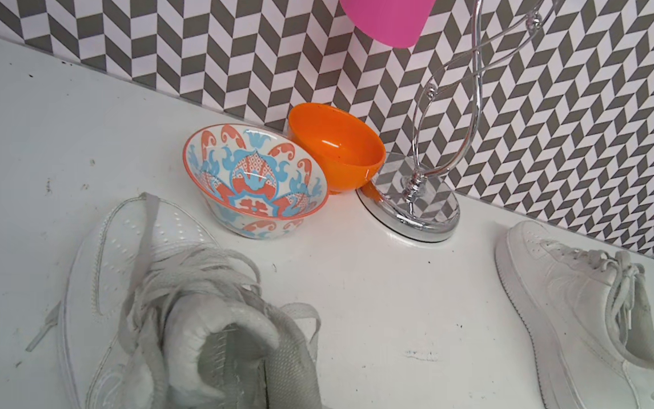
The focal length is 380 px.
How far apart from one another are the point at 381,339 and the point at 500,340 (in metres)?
0.15

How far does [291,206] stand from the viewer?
0.41 meters

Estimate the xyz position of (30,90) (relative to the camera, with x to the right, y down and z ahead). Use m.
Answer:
(-0.291, -0.100, 0.439)

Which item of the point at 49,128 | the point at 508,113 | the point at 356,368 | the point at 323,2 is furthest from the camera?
the point at 508,113

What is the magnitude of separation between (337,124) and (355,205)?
3.93 inches

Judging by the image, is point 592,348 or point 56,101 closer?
point 592,348

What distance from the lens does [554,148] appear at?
57.0cm

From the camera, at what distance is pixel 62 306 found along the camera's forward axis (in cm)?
27.3

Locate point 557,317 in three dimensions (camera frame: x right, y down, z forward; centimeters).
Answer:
(23.7, 10.7, 36.0)

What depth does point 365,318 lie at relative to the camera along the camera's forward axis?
0.35 meters

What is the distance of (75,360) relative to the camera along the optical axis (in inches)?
9.56

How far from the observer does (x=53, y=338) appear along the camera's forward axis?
0.851 ft

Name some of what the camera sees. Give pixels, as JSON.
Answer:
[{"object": "white shoe", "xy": [112, 287]}]

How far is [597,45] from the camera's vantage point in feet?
1.60

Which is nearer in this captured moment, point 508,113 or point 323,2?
point 323,2

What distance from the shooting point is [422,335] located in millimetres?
360

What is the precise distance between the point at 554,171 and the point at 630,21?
0.20 meters

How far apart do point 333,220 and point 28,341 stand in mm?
283
